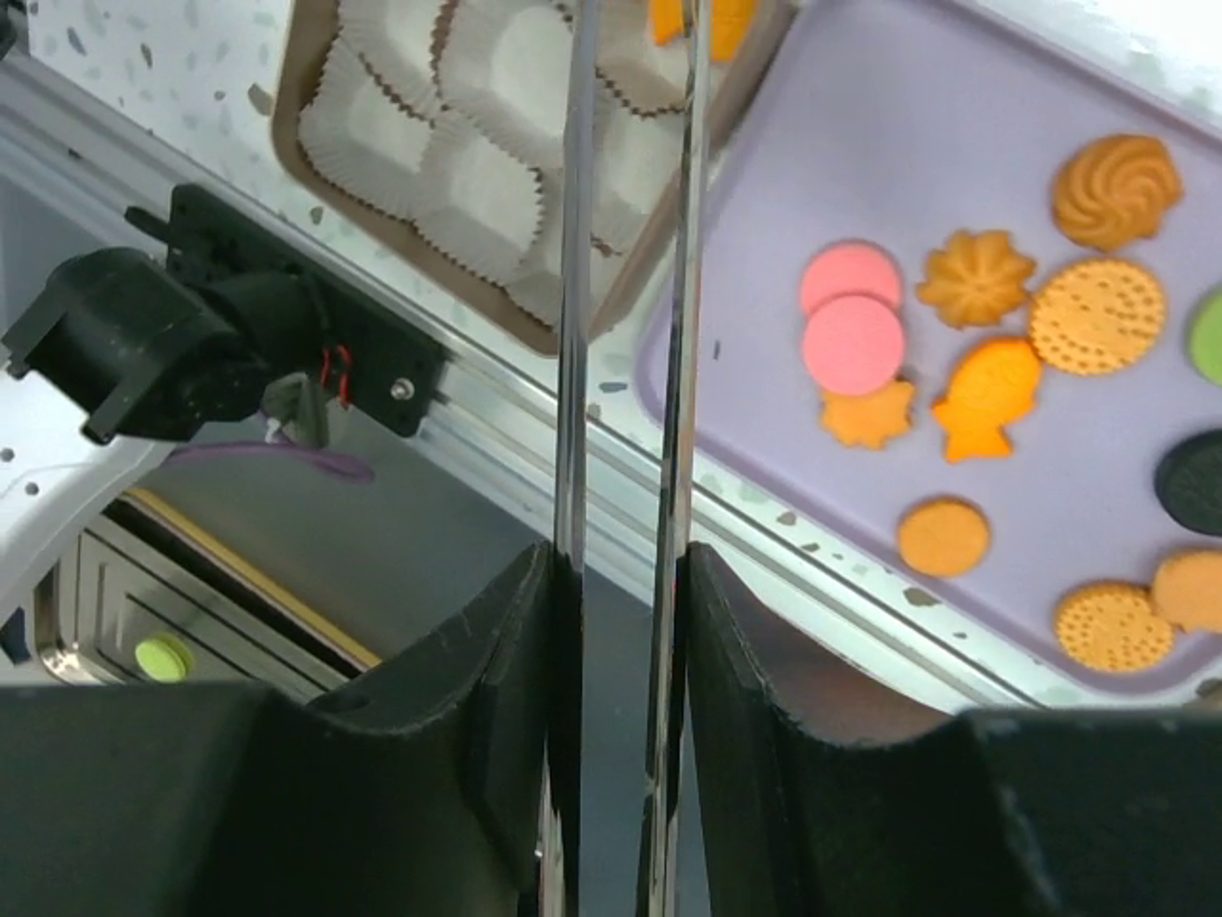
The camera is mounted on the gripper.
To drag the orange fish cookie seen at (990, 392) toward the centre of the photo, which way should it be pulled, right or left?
left
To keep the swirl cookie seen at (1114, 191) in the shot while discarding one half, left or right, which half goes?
left
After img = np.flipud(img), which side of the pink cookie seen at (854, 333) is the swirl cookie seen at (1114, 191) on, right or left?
right
